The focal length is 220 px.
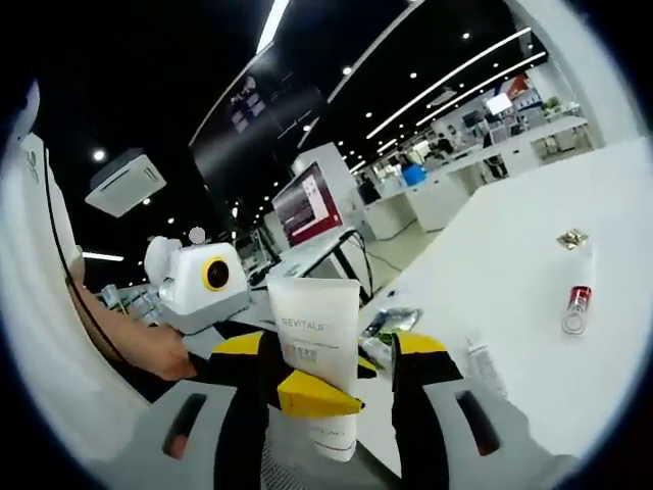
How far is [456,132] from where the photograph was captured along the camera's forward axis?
4251 mm

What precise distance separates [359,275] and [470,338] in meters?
2.018

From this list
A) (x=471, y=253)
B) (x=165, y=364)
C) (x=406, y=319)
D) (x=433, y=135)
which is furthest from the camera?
(x=433, y=135)

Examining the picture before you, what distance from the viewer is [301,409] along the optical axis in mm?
96

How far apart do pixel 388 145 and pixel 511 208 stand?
5354mm

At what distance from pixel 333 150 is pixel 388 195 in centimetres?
226.7

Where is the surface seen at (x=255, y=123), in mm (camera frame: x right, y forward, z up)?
(-241, 611, 392)

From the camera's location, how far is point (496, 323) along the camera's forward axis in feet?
0.761

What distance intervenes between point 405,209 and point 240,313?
159.79 inches

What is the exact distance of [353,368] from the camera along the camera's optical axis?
104 millimetres

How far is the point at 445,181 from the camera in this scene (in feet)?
7.856

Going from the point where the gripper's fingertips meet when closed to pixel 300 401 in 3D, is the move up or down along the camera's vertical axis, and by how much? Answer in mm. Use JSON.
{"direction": "down", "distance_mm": 34}

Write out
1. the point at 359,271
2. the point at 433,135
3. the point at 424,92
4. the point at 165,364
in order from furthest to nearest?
the point at 433,135 → the point at 424,92 → the point at 359,271 → the point at 165,364

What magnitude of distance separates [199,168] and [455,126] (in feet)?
18.822

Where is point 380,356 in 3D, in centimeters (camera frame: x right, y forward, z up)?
(8.0, 29.2, -17.8)

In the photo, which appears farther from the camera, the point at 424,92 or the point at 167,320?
the point at 424,92

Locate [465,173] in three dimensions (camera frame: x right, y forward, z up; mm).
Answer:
(1941, 2492, 963)

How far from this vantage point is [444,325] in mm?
309

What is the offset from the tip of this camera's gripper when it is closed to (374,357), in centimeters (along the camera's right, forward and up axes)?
(6.4, 18.0, -13.3)

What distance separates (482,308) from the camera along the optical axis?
0.280m

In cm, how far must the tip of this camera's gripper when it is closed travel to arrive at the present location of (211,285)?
10.4

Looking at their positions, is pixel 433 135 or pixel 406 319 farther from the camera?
pixel 433 135

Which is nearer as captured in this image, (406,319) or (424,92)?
(406,319)

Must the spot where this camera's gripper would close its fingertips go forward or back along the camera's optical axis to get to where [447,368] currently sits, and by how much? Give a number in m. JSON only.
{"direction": "back", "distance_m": 0.063}

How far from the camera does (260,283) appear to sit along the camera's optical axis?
0.694 m

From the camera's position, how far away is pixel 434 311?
36.0cm

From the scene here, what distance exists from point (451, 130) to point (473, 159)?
3151 millimetres
